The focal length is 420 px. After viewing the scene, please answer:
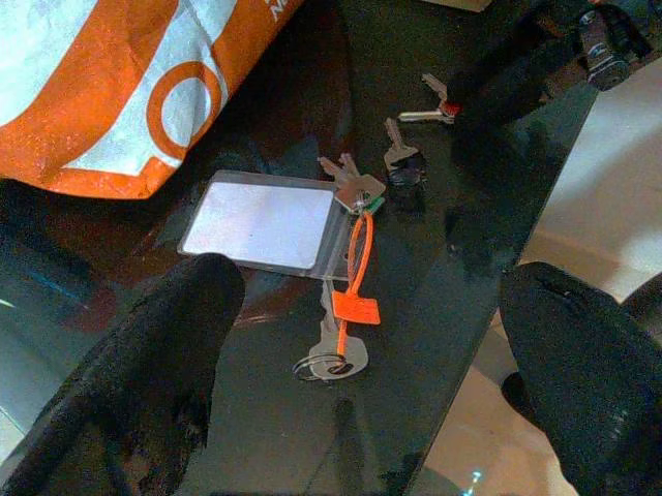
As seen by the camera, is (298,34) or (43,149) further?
(298,34)

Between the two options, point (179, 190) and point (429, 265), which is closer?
point (429, 265)

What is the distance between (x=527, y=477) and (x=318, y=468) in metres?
0.617

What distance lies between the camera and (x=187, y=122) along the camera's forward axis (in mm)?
262

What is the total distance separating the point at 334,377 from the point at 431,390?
0.150ft

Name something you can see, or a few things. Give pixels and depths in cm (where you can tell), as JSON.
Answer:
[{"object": "orange tag", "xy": [354, 308], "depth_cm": 20.5}, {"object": "orange strap", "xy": [354, 273], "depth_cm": 21.8}, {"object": "clear card holder", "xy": [264, 219]}]

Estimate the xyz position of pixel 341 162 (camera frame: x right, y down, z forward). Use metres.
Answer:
(0.005, -0.053, 0.261)

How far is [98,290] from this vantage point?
25.6 cm

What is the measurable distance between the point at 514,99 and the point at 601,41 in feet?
0.152

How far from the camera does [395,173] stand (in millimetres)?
244

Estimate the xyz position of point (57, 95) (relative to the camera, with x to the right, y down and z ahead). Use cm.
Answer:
(-13.7, -7.5, 20.7)

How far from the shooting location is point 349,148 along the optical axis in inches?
10.49

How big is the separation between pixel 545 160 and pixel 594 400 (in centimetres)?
20.4

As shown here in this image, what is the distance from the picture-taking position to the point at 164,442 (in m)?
0.066

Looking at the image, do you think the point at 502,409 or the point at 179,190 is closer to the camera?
the point at 179,190

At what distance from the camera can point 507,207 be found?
9.12 inches

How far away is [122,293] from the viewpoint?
252 mm

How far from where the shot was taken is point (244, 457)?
19.5 cm
